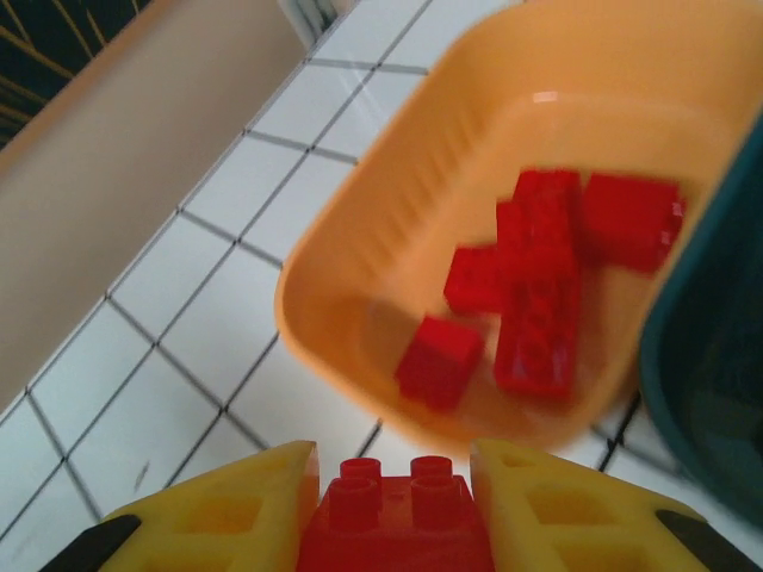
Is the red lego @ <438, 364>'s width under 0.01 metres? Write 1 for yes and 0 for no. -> 0
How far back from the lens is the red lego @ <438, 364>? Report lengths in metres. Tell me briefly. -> Roughly 0.233 metres from the viewpoint.
